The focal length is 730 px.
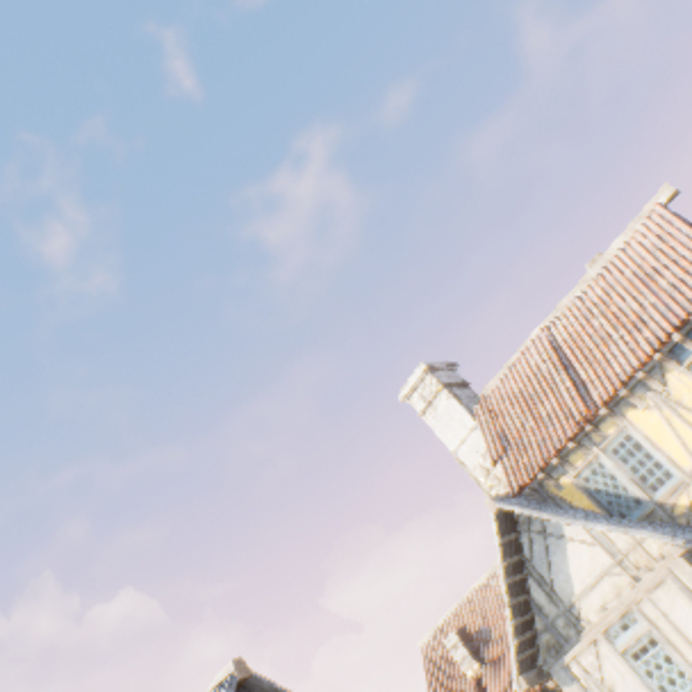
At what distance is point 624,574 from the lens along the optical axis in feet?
54.4

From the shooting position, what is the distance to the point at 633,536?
16476mm

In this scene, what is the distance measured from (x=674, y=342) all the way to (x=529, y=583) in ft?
20.4

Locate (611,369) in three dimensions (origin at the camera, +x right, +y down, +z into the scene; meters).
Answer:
(5.48, 0.40, 17.23)

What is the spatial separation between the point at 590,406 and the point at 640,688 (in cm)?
548

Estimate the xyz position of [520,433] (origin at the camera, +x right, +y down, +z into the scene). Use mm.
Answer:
(3950, 1995, 18964)

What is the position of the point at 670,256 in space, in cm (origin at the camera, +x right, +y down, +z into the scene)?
(686, -210, 1751)

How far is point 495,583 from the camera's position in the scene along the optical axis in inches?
857

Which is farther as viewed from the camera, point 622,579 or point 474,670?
point 474,670

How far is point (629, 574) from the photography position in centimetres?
1654

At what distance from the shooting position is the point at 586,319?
19041 mm

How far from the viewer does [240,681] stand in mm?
12415

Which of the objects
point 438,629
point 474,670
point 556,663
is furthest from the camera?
point 438,629

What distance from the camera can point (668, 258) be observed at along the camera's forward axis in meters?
17.5

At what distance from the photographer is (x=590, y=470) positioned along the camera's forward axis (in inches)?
684

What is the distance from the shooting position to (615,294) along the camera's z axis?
18.5 meters

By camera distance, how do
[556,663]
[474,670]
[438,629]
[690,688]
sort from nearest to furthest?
1. [690,688]
2. [556,663]
3. [474,670]
4. [438,629]

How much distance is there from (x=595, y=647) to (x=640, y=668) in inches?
34.1

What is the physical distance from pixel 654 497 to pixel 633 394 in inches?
81.3

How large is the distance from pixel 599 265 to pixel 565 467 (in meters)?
5.28

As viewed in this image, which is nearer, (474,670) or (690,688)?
(690,688)

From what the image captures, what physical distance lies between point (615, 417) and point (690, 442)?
1.40m

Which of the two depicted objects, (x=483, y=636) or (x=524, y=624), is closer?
(x=524, y=624)
